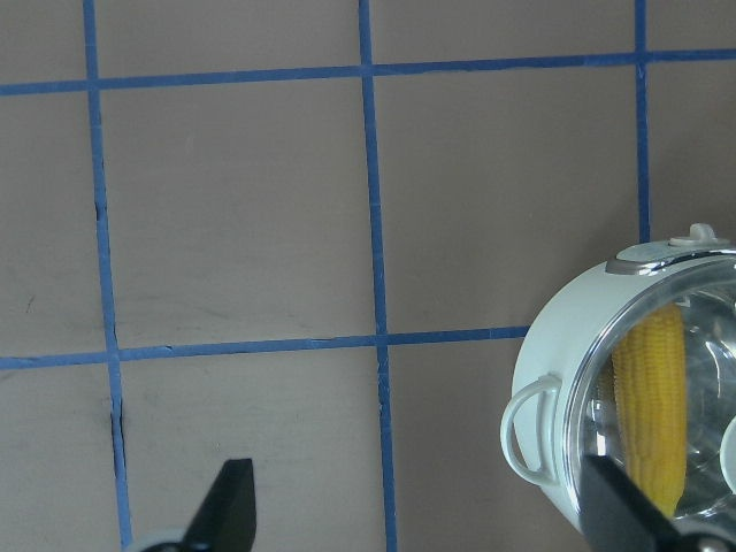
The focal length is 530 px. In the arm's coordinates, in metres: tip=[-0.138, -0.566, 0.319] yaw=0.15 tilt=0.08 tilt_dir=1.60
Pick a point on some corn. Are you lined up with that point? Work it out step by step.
Corn: at (650, 391)
Where the gripper would land: (382, 331)
Error right in the picture ≈ 0.197 m
Error up in the picture ≈ -0.037 m
Picture right, in the arm's axes = (cos(yaw), sin(yaw)) = (cos(0.15), sin(0.15)) = (0.989, 0.149)
Picture up, in the arm's axes = (-sin(yaw), cos(yaw)) = (-0.149, 0.989)
Move = error right · picture right + error up · picture up = 0.197 · (0.989, 0.149) + (-0.037) · (-0.149, 0.989) = (0.200, -0.007) m
New position = tip + move = (-0.138, -0.566) + (0.200, -0.007) = (0.062, -0.573) m
Distance to move = √(0.200² + (-0.007)²) = 0.200 m
Lined up (within 0.02 m)? 0.200 ≥ 0.02, so no
